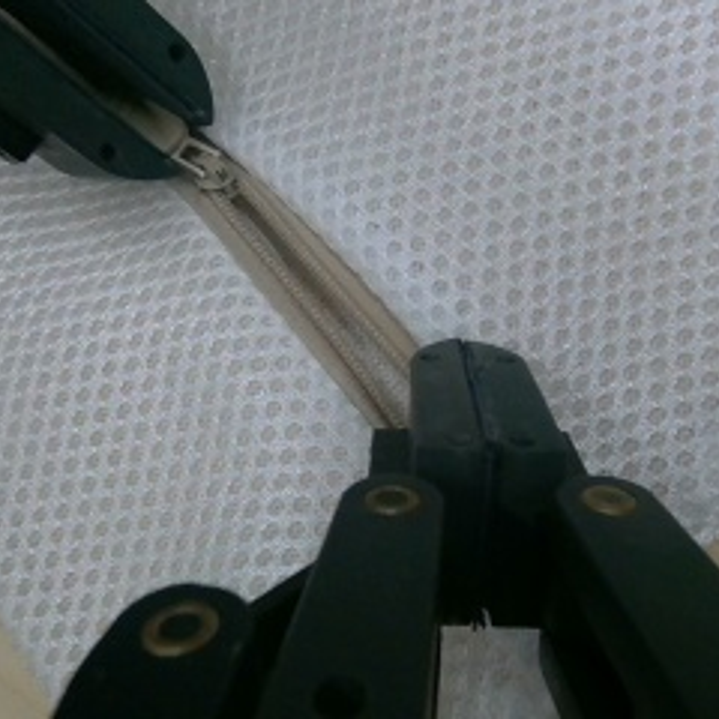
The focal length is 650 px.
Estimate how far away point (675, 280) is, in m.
0.11
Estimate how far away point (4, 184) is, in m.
0.13
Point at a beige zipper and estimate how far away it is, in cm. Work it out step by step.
Pixel: (358, 337)
Edge pixels: (273, 301), (331, 253)
Size in the image = √((331 − 273)² + (301 − 253)²) = 75 px
Actual size ≈ 1.4 cm
Depth = focal length × actual size / size in the image = 650 × 1.4 / 75 = 12.1 cm
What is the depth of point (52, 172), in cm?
12.9
